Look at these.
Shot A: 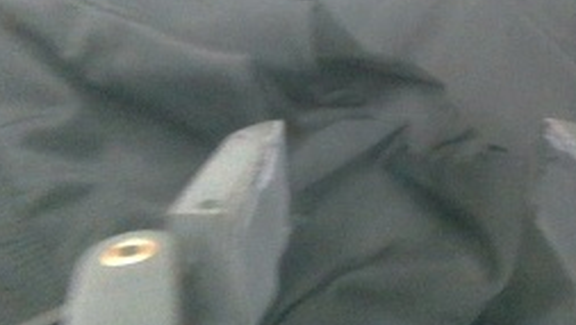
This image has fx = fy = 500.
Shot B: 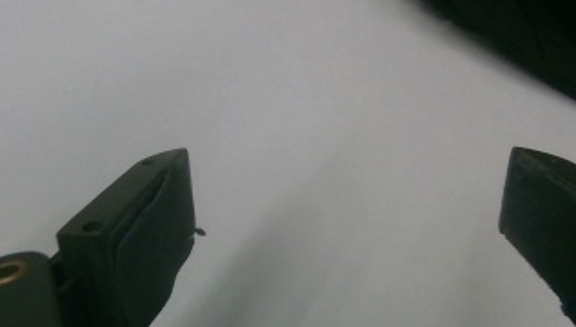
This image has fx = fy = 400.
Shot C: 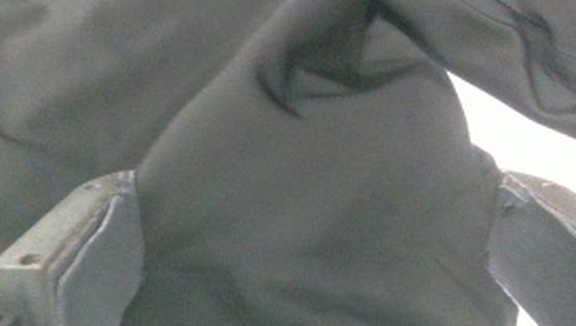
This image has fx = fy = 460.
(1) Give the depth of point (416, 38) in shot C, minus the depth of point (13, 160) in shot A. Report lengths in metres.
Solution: 0.052 m
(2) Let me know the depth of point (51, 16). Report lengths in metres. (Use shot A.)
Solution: ~0.184 m
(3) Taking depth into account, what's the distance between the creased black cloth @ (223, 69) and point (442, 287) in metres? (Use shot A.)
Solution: ~0.104 m
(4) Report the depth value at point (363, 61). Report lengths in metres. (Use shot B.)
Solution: ~0.208 m
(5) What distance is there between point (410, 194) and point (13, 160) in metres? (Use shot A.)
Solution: ~0.127 m
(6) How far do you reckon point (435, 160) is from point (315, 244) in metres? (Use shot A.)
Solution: ~0.054 m
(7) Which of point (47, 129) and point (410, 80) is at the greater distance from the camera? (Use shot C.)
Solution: point (410, 80)
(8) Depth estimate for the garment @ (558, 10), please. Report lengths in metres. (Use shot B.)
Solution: ~0.241 m
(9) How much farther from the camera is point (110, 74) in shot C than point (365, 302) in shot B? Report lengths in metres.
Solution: 0.036 m
